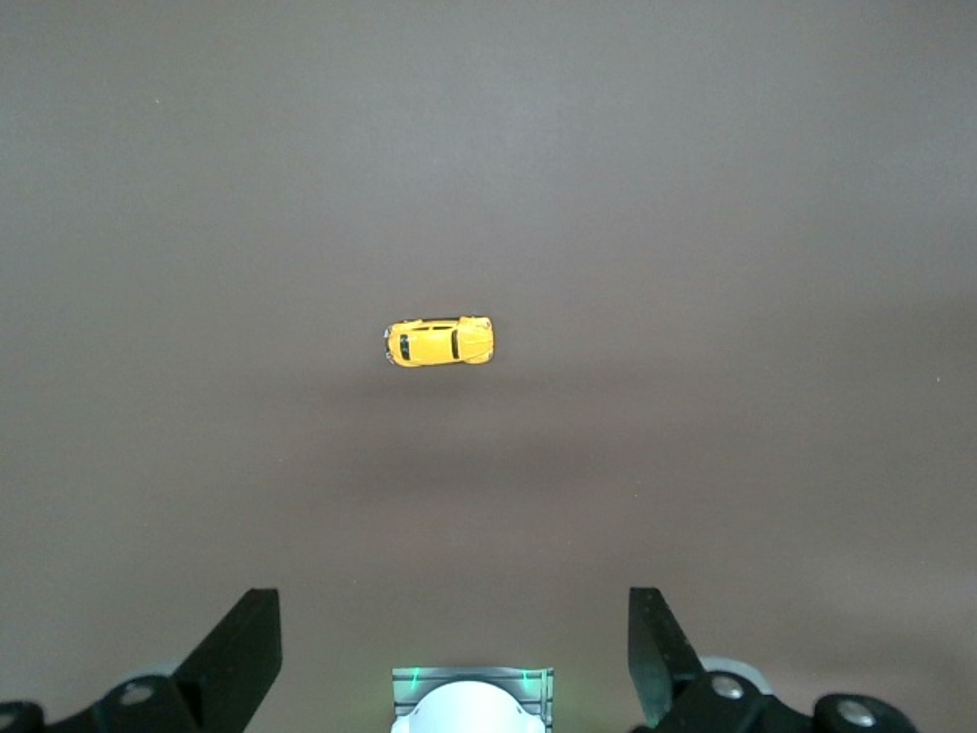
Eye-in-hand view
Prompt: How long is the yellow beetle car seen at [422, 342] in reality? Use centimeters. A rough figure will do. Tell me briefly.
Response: 11 centimeters, roughly.

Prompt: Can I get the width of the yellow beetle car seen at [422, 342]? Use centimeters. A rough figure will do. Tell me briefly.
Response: About 4 centimeters.

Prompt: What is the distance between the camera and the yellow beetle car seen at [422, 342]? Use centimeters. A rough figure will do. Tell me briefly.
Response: 58 centimeters from the camera.

